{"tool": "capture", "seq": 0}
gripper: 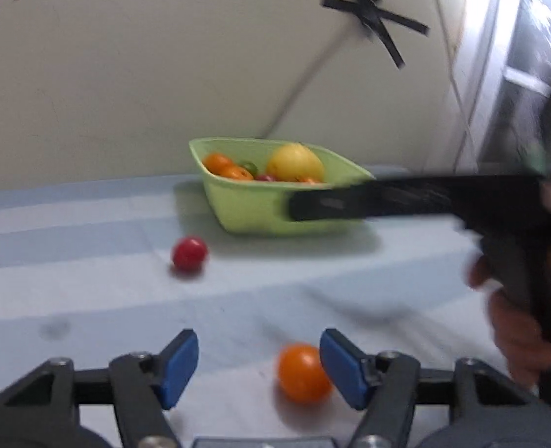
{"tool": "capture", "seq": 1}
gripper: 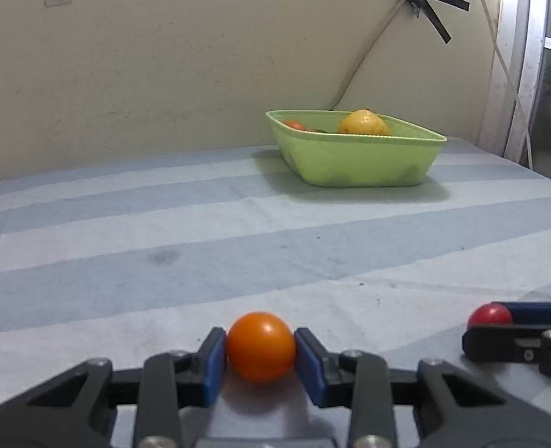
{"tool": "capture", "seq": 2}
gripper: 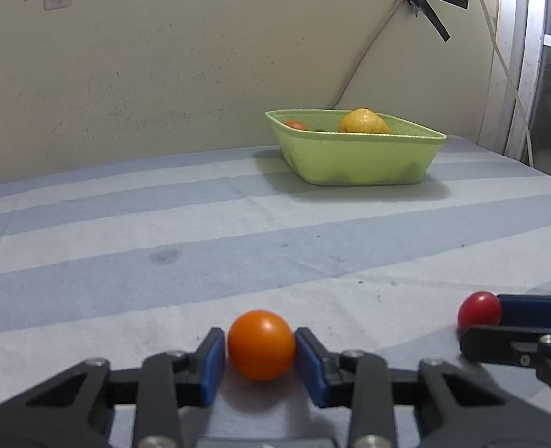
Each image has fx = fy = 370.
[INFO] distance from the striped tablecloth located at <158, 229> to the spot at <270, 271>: 0.100 metres.
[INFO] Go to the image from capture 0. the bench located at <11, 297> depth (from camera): 0.200 metres.
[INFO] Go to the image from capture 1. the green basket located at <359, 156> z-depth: 0.339 metres.
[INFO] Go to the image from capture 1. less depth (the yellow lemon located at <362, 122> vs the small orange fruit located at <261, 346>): The small orange fruit.
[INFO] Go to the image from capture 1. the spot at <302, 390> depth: 0.150 metres.
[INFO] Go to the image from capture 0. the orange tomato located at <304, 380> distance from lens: 0.170 metres.
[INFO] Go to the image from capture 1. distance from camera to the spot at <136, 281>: 0.212 metres.
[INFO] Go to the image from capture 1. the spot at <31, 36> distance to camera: 0.324 metres.
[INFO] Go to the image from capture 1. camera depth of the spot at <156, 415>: 0.067 metres.
